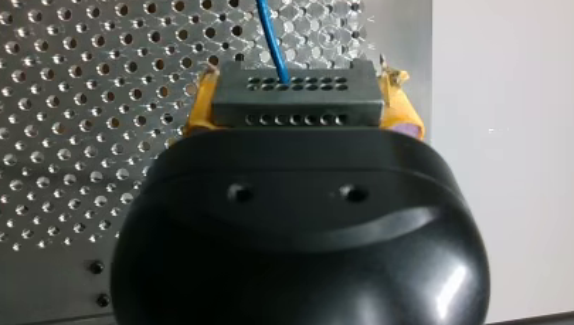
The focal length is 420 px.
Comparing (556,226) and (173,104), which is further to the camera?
(556,226)

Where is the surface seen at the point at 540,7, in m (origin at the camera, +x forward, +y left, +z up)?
(0.347, -0.205, 0.125)

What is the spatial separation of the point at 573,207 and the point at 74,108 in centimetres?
43.3

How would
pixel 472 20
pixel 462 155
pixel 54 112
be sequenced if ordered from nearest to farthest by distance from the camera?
1. pixel 54 112
2. pixel 472 20
3. pixel 462 155

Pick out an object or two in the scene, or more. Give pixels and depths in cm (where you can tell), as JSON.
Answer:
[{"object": "dark grey connector", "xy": [294, 105], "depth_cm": 11.9}, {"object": "blue cable", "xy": [269, 24]}]

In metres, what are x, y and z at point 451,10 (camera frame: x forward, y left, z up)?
(0.340, -0.130, 0.120)

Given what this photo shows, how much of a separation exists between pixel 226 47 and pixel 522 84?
0.808ft

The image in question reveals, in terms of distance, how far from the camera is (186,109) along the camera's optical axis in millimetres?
333

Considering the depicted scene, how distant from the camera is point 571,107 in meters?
0.37

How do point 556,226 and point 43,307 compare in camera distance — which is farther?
point 556,226

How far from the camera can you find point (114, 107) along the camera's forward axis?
0.33m

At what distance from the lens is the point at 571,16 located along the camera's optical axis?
1.151 ft

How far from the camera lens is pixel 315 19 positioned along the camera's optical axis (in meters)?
0.33

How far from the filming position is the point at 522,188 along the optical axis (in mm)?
377

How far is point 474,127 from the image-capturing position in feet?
1.19

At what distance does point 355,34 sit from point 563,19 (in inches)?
6.85

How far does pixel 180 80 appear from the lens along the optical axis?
0.33 meters

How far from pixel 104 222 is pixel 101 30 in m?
0.15
